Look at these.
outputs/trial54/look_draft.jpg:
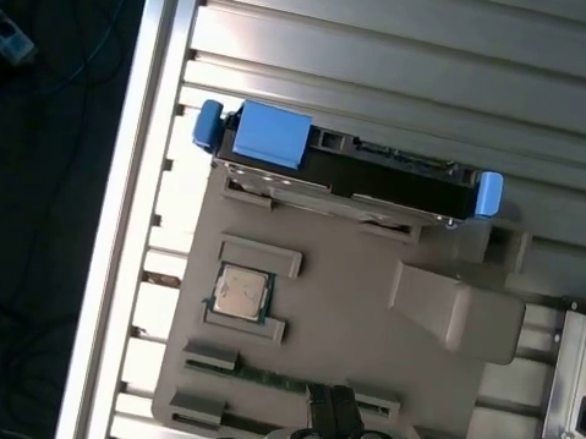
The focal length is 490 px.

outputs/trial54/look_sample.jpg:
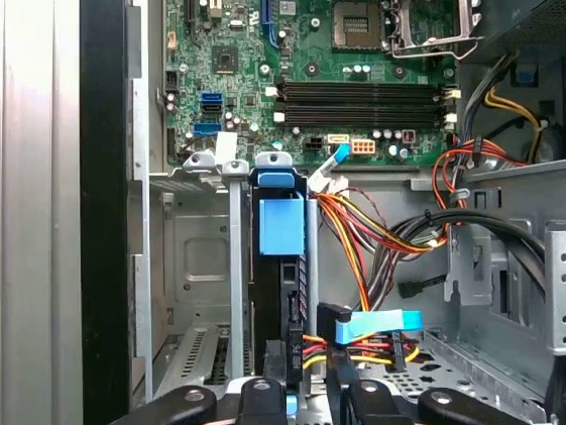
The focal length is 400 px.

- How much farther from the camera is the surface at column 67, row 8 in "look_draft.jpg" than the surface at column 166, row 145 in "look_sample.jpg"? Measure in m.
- 0.840 m
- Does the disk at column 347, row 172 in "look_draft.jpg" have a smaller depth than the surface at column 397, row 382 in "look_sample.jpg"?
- Yes
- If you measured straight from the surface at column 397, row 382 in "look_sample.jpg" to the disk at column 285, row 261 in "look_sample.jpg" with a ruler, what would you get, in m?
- Approx. 0.138 m
